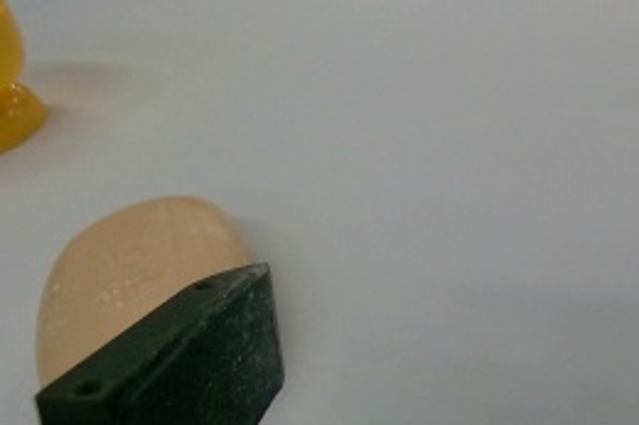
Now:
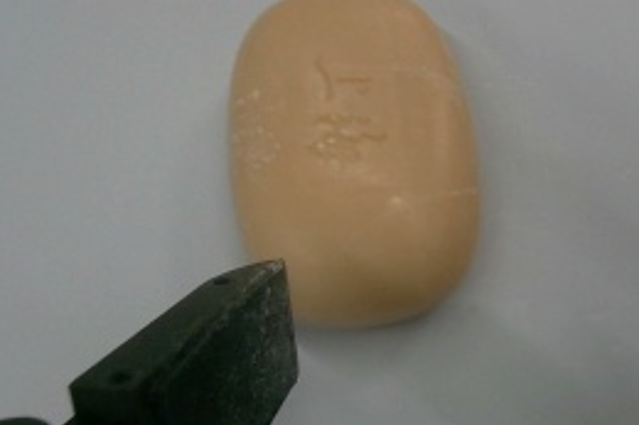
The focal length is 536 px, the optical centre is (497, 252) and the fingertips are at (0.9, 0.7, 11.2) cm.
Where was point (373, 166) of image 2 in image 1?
[151, 295]
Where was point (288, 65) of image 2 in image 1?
[84, 258]
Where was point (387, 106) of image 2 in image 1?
[163, 256]
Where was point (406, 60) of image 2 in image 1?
[180, 224]
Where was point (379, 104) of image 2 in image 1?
[157, 256]
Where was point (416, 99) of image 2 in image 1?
[190, 245]
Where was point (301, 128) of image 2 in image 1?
[91, 293]
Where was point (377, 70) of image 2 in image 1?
[156, 237]
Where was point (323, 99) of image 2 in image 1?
[111, 269]
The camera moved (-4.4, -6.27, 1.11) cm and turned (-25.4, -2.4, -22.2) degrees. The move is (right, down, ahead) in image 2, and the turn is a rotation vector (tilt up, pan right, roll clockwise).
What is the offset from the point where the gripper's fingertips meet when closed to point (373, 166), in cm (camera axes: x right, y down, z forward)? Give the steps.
Same point in image 1: (151, 295)
Lens distortion: small
Corrected for the turn = (151, 295) rotated by (25.4, 2.4, 22.2) degrees = (200, -93)
Shift in y = -93 - 166 = -259 px
Pixels from centre = -93 - 252 = -345 px
Depth = (focal length * move down - pixels from centre * move ahead) / shift = (536 * (-6.27) - (-345) * 1.11) / (-259) = (-3360.72 - (-382.95)) / (-259) = -2977.77 / (-259) = 11.5 cm
Right of the camera = (x - centre x) * depth / focal length = (373 - 497) * 11.5 / 536 = -2.7 cm
Down from the camera = (y - centre y) * depth / focal length = (166 - 252) * 11.5 / 536 = -1.8 cm
Offset = (right, down, depth) - fingertips = (-2.7, -1.8, 11.5) - (0.9, 0.7, 11.2) = (-3.6, -2.5, 0.3) cm
Between the fingers? no
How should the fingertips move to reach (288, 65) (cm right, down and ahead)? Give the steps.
Same point in image 1: (84, 258)
Lens distortion: small
Corrected for the turn = (84, 258) rotated by (25.4, 2.4, 22.2) degrees = (133, -170)
Shift in y = -170 - 65 = -235 px
Pixels from centre = -170 - 252 = -422 px
Depth = (focal length * move down - pixels from centre * move ahead) / shift = (536 * (-6.27) - (-422) * 1.11) / (-235) = (-3360.72 - (-468.42)) / (-235) = -2892.3 / (-235) = 12.3 cm
Right of the camera = (x - centre x) * depth / focal length = (288 - 497) * 12.3 / 536 = -4.8 cm
Down from the camera = (y - centre y) * depth / focal length = (65 - 252) * 12.3 / 536 = -4.3 cm
Offset = (right, down, depth) - fingertips = (-4.8, -4.3, 12.3) - (0.9, 0.7, 11.2) = (-5.7, -5.0, 1.1) cm
Between the fingers? no
